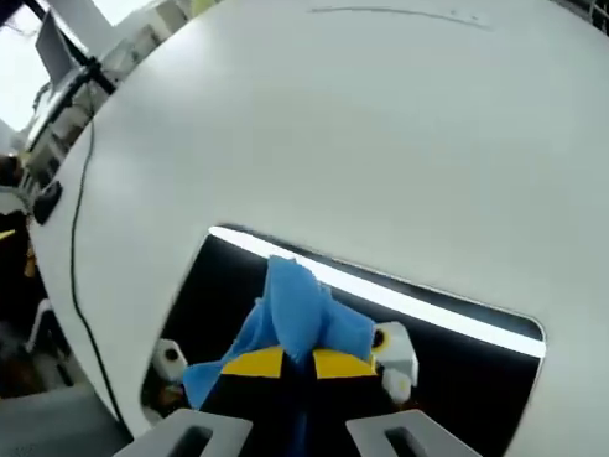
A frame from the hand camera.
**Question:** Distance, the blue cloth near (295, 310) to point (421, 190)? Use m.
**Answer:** 0.108

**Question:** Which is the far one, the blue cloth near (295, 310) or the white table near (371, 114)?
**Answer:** white table

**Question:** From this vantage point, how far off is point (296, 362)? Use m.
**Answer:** 0.095

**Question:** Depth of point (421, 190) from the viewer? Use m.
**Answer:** 0.154

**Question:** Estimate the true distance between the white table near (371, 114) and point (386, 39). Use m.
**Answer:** 0.147

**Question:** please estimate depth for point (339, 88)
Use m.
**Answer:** 0.212

